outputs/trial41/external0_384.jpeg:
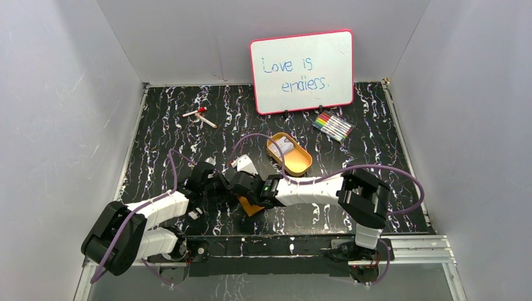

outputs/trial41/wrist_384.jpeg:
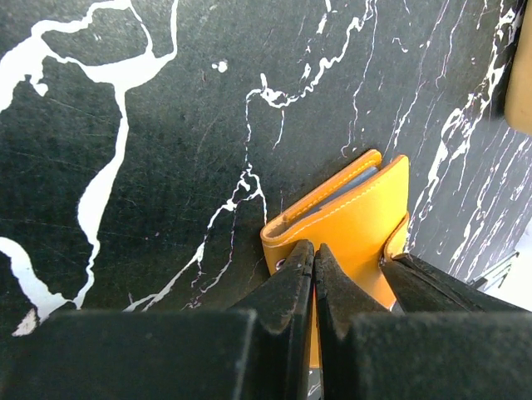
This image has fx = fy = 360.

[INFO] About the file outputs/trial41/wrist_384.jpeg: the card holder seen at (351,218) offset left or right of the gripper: 0.7in to the right
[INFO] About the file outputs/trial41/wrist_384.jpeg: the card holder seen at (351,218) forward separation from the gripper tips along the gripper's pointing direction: 0.5in
